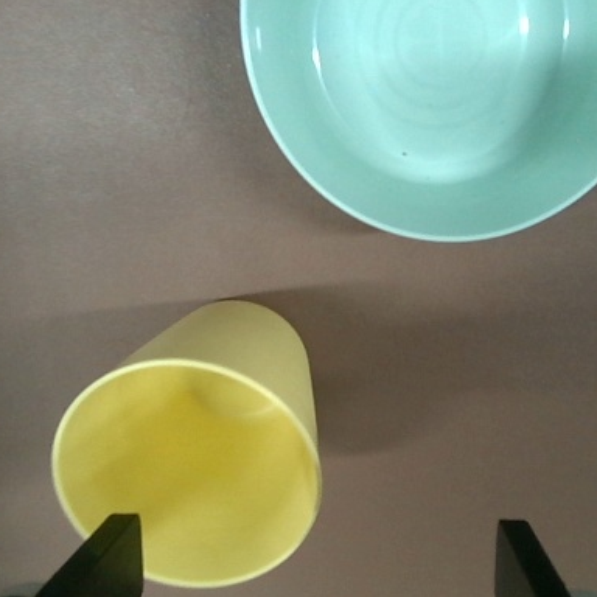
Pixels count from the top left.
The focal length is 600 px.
What's the remaining forward stroke to the cup at (190, 451)?
A: 98 millimeters
B: 67 millimeters

B

Does the ray from the fingers go within 32 millimeters of the cup at (190, 451)?
A: No
B: Yes

A

